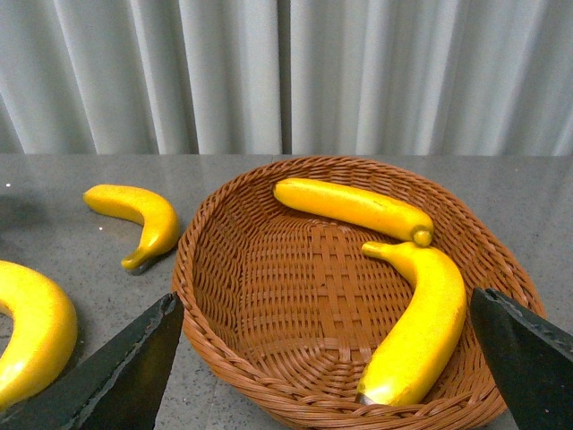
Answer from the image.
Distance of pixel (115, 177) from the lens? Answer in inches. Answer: 22.5 inches
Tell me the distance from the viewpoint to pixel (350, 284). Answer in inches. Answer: 12.8 inches
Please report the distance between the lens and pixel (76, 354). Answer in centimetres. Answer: 27.3 centimetres
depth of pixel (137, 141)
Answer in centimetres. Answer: 69.0 centimetres
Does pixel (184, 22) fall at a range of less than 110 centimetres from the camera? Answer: yes
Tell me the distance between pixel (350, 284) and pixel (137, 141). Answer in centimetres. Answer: 54.7 centimetres
